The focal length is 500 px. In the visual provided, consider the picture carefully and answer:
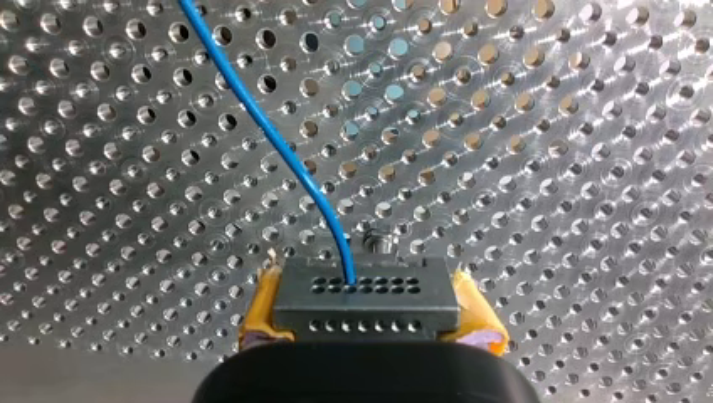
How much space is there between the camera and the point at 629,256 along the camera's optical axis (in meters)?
0.27

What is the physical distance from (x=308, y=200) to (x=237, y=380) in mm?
189

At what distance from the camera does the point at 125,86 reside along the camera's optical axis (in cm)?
24.5

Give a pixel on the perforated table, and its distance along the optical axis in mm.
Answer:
(545, 126), 240 mm

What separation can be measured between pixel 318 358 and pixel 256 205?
195mm

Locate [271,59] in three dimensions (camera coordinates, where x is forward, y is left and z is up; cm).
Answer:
(23.5, 4.0, 7.2)

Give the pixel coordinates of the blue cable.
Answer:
(278, 138)

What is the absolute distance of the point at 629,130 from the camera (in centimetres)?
23.8

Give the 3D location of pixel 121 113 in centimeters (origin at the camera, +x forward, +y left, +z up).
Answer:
(25.1, 11.7, 5.1)

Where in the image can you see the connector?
[365,298]

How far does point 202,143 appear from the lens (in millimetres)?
255

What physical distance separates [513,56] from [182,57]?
0.498 ft

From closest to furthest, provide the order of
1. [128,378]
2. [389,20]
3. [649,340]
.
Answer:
1. [389,20]
2. [649,340]
3. [128,378]

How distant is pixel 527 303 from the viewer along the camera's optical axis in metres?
0.28

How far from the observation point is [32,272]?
29.8 cm

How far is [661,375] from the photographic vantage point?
0.30 m

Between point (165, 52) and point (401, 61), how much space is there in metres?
0.11

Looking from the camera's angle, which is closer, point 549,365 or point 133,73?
point 133,73

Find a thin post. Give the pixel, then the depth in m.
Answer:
[379, 244], 0.264 m

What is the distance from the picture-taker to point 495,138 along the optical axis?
0.24m

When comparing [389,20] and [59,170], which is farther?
[59,170]
